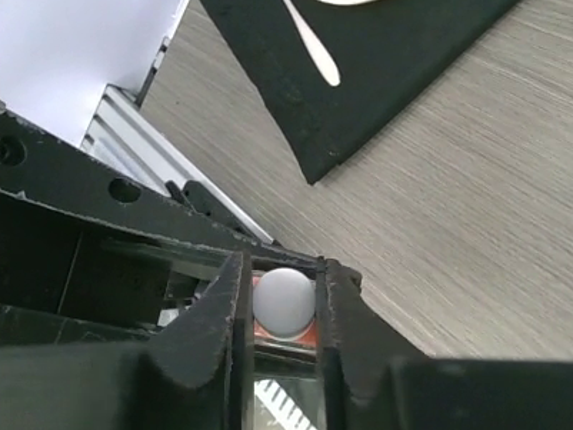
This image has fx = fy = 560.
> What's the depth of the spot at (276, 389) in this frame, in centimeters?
About 50.6 centimeters from the camera.
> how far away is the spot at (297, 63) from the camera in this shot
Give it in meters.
Approximately 0.506 meters.
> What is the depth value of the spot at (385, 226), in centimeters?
It's about 45.0 centimeters away.
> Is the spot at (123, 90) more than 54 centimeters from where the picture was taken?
yes
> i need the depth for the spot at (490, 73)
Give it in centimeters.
That's 40.3 centimeters.
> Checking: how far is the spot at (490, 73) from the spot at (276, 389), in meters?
Best guess: 0.322 meters.
